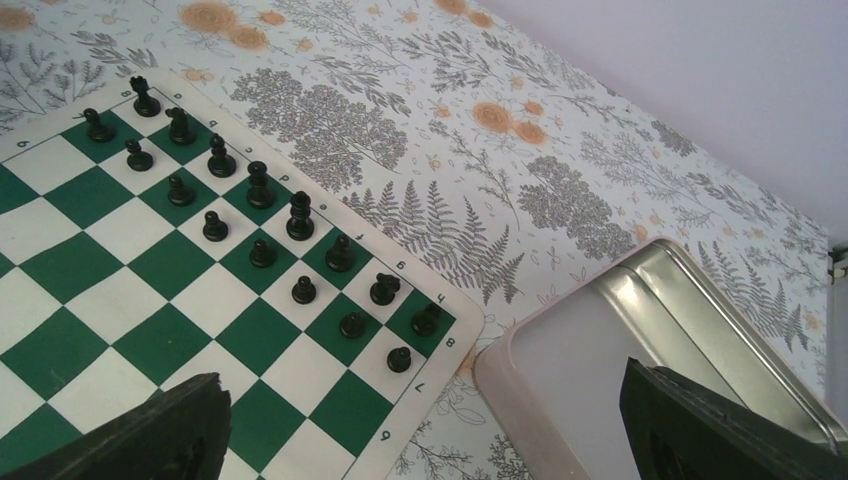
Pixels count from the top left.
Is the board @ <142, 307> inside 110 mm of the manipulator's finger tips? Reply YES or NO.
NO

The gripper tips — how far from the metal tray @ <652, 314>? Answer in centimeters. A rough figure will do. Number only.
32

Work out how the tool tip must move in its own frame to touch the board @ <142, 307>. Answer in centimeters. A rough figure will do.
18 left, then 7 down, then 14 forward

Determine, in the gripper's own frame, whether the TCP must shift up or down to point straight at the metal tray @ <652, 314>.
down

